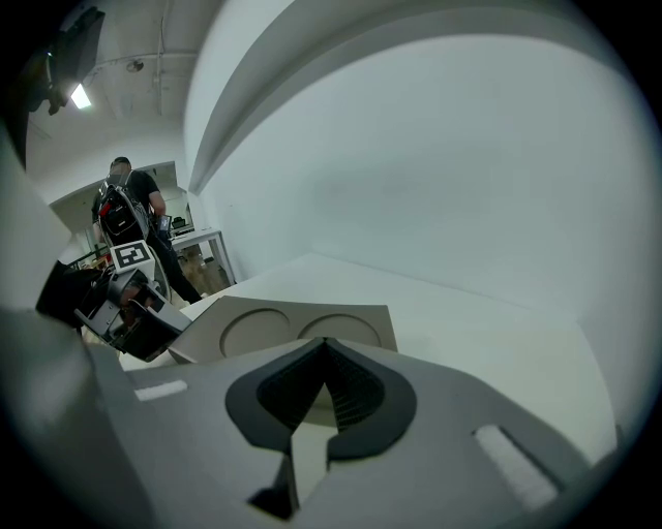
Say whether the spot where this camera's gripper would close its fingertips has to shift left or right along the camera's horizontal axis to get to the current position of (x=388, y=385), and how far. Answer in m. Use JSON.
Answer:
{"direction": "right", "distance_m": 0.031}

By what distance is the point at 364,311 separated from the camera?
6.66 inches

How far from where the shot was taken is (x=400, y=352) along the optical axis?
0.184m

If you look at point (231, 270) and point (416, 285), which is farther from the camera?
point (231, 270)

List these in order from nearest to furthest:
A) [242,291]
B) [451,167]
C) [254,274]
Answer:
[451,167], [242,291], [254,274]

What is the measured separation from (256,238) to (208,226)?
6.876 ft

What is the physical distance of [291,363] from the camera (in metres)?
0.070

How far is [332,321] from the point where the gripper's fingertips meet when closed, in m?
0.058

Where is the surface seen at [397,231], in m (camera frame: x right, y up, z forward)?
(0.169, 0.069, 0.348)

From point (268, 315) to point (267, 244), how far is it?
72.5cm

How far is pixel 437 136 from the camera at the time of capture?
0.218 metres

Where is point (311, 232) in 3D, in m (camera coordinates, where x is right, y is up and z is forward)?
(-0.053, 0.100, 0.550)

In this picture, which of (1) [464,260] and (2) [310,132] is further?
(2) [310,132]

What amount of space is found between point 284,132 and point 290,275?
515 mm

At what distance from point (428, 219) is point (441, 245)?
6.2cm

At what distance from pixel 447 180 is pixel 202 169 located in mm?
2162

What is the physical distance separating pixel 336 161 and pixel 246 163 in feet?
2.048

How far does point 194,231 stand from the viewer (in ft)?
6.046

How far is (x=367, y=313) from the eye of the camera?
0.166m

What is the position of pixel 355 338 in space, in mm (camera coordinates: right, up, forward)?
(28, -76, 142)

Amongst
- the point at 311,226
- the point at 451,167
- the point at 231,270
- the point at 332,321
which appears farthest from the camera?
the point at 231,270

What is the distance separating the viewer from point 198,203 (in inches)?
92.88

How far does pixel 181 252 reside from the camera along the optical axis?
2.964 metres

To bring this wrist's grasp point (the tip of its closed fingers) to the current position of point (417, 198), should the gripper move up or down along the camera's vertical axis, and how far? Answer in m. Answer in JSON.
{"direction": "up", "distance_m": 0.186}

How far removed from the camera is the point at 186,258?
2.970 m

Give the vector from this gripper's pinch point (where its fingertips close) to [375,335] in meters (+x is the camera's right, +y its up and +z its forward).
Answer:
(0.056, -0.021, 0.035)
